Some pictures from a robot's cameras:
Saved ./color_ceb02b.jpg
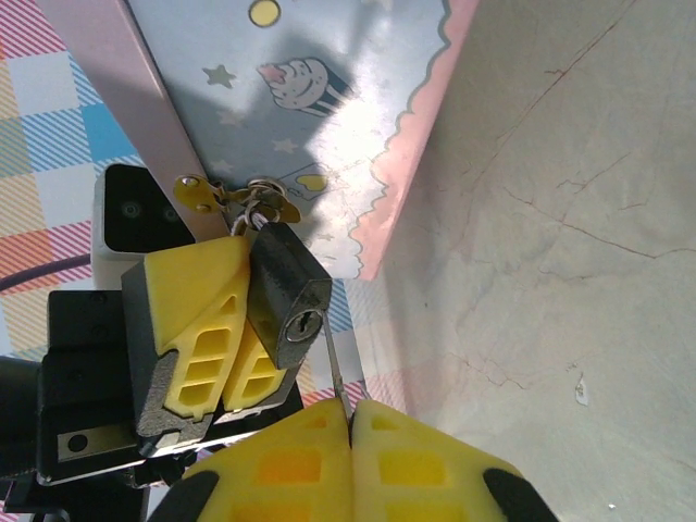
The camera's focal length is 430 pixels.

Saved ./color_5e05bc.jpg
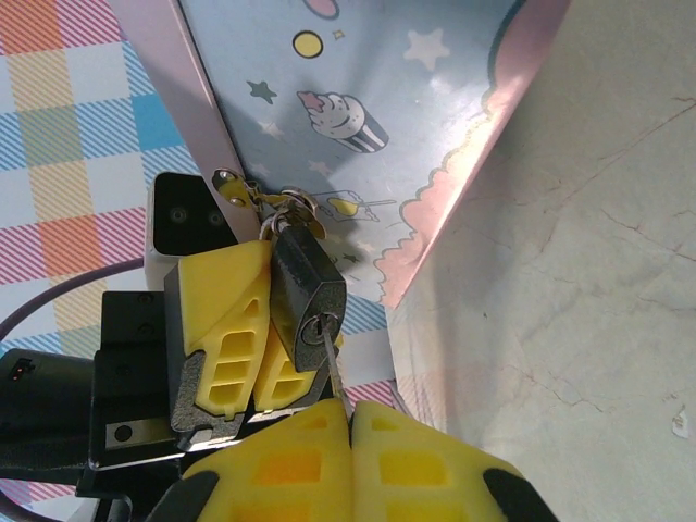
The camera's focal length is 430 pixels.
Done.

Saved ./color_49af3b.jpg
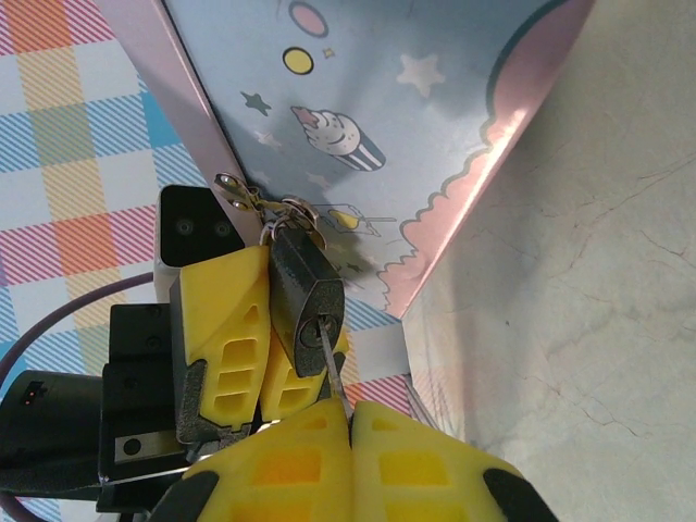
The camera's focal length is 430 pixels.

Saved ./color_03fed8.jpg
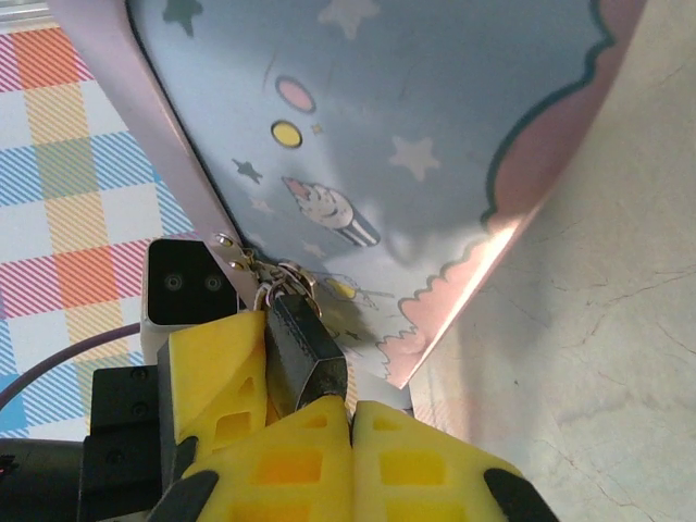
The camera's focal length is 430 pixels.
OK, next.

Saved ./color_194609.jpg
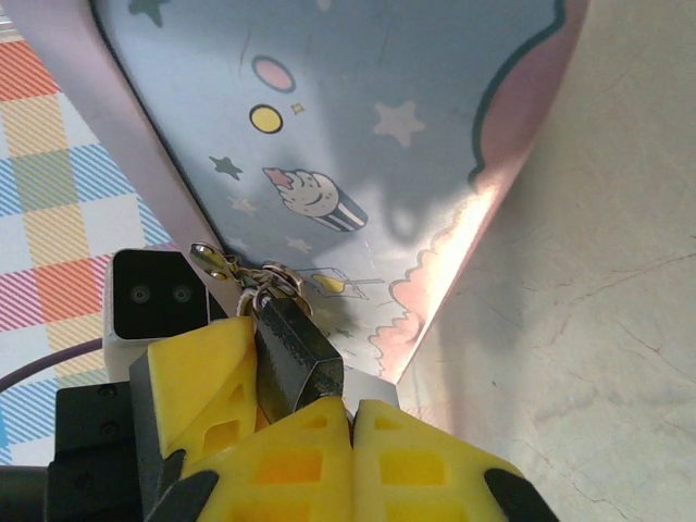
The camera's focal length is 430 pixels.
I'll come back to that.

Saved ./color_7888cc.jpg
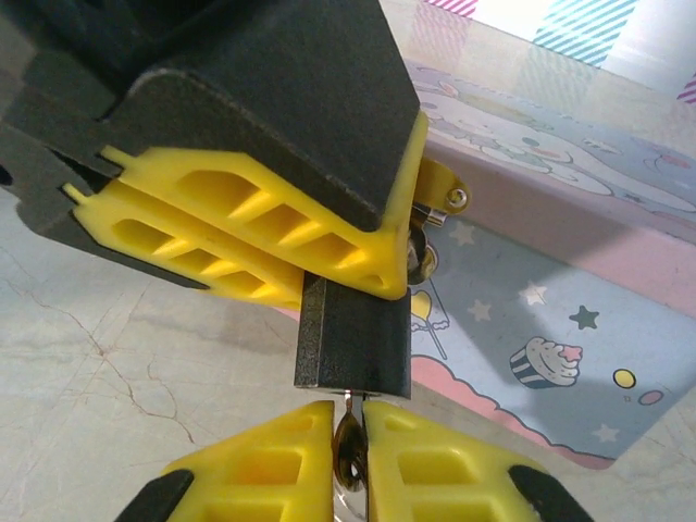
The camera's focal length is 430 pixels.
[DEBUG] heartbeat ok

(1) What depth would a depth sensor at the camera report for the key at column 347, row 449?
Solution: 87 millimeters
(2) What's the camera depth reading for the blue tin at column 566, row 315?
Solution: 113 millimeters
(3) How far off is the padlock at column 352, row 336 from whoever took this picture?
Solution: 89 millimeters
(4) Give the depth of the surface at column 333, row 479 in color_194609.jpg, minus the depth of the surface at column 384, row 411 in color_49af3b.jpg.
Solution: -21 millimeters
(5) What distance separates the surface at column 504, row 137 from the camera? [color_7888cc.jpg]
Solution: 128 millimeters
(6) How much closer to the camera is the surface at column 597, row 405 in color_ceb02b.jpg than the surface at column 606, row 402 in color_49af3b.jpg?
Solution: 49 millimeters
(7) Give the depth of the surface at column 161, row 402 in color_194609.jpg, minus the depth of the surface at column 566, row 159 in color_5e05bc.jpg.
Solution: -46 millimeters
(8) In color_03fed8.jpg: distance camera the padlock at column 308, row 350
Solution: 101 millimeters
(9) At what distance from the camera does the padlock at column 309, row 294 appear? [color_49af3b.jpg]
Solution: 104 millimeters
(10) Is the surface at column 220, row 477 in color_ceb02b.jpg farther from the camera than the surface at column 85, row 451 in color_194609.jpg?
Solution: No
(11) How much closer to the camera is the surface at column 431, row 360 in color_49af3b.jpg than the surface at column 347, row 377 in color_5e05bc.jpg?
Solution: 227 millimeters
